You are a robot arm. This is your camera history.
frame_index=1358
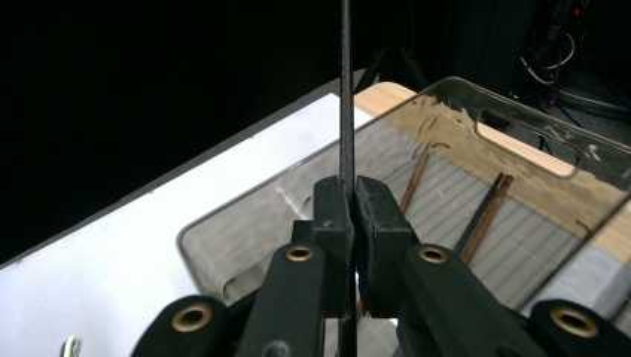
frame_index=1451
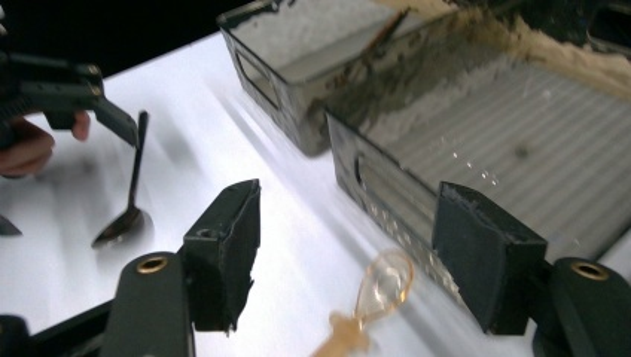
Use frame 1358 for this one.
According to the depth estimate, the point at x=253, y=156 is 36 cm from the camera.
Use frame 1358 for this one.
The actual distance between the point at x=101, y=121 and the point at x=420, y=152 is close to 51 cm.
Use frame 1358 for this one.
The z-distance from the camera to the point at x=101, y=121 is 53 cm.
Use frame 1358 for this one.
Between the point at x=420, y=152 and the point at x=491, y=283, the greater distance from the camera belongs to the point at x=420, y=152.
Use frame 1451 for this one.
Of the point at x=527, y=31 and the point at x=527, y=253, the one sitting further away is the point at x=527, y=31.
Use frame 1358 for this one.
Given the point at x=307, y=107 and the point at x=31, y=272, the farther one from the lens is the point at x=307, y=107.
